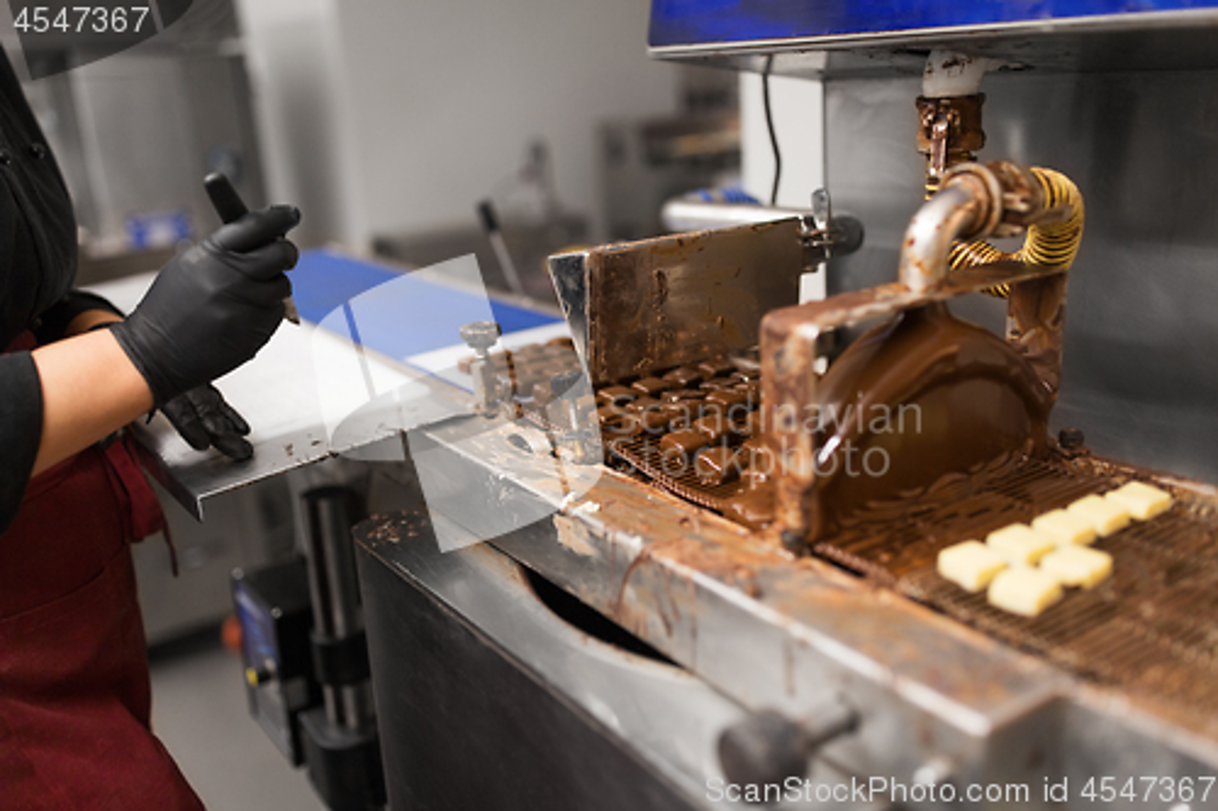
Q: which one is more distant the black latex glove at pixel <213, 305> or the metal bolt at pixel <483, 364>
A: the metal bolt
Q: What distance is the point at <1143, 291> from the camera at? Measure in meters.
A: approximately 1.013 meters
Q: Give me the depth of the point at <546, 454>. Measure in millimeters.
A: approximately 915 millimeters
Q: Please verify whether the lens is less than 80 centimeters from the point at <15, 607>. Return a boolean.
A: false
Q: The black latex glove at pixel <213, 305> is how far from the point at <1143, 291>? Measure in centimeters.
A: approximately 74.5 centimeters
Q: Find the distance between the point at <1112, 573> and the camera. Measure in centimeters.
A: approximately 72.6 centimeters
